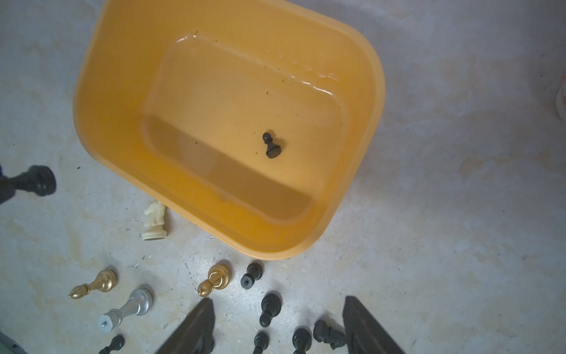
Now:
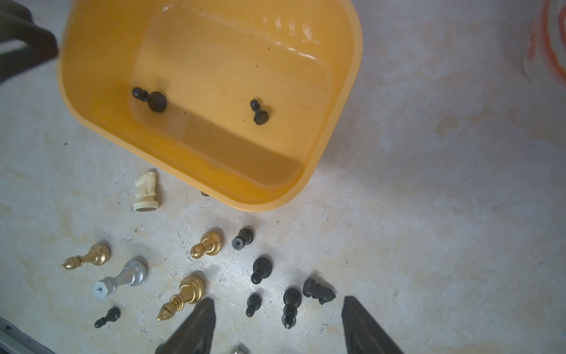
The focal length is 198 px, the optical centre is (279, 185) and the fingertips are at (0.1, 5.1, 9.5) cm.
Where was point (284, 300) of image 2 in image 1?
[293, 342]
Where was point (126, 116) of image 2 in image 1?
[136, 146]
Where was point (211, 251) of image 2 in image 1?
[218, 286]
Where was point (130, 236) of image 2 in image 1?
[137, 263]
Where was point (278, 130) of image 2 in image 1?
[291, 164]
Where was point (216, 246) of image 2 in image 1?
[224, 280]
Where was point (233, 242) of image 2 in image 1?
[242, 280]
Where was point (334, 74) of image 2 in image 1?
[350, 109]
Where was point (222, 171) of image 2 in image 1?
[232, 204]
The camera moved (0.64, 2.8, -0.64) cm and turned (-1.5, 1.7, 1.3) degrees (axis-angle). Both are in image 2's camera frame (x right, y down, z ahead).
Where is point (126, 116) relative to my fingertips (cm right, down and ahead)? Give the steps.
In image 1: (136, 146)
Lens distortion: small, but non-square pixels can throw off triangulation
Depth ≈ 22.0 cm
Right of the camera ≈ -17.0 cm
Down from the camera ≈ -7.1 cm
From the fingertips = (right, down, depth) - fingertips = (-17.0, -7.1, 22.0) - (0.1, 5.1, 9.5) = (-17.1, -12.2, 12.5) cm
If I closed now, would that point be between the fingertips? no
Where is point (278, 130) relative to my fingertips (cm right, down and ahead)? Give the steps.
In image 1: (291, 164)
Lens distortion: small, but non-square pixels can throw off triangulation
Depth ≈ 20.8 cm
Right of the camera ≈ -0.1 cm
Down from the camera ≈ -5.3 cm
From the fingertips = (right, down, depth) - fingertips = (-0.1, -5.3, 20.8) - (0.1, 5.1, 9.5) = (-0.2, -10.4, 11.3) cm
If I closed now, would that point be between the fingertips? no
